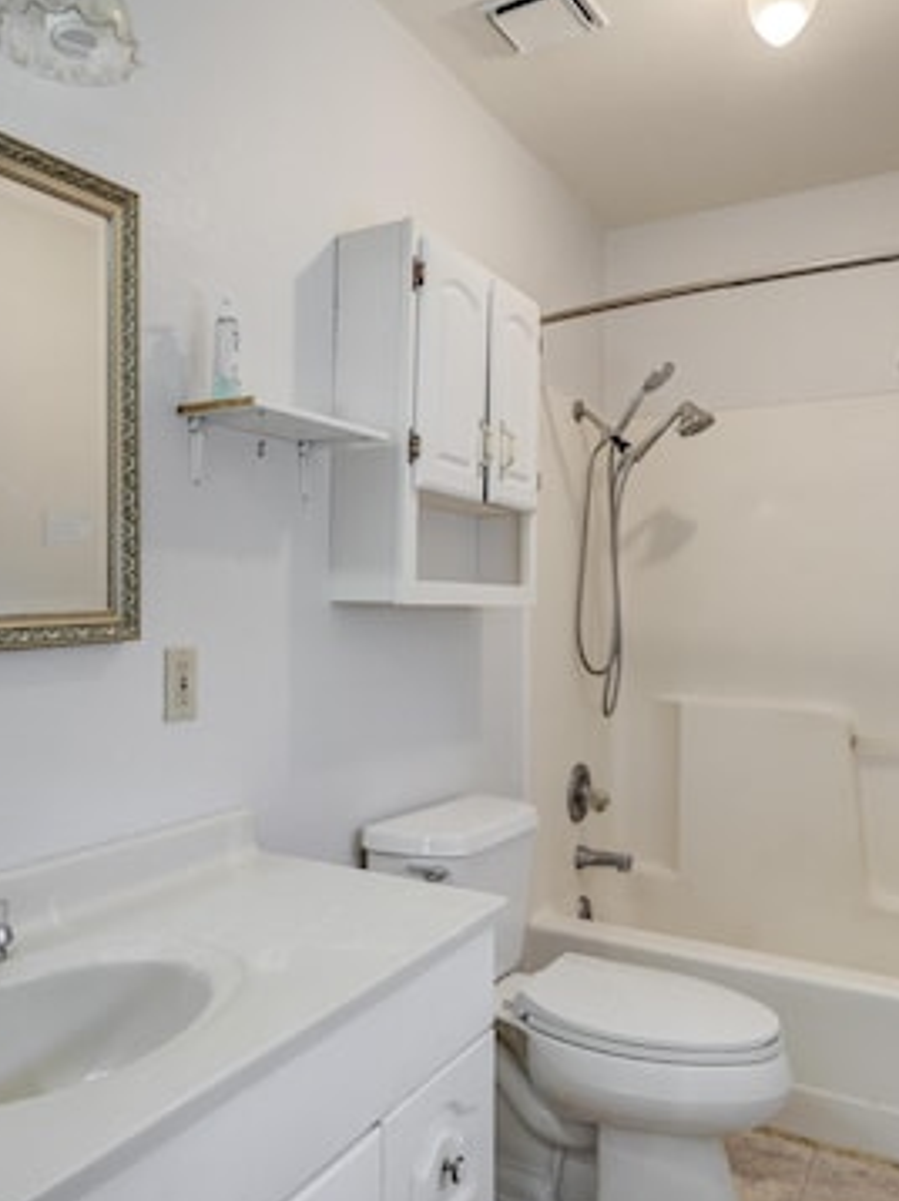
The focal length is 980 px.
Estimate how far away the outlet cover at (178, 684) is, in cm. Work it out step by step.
Edges: (181, 645), (180, 722)
Actual span ≈ 11.9 cm
Span in the image = √((181 - 180)² + (722 - 645)²) = 77 px
Depth = focal length × actual span / span in the image = 980 × 11.9 / 77 = 151.5 cm
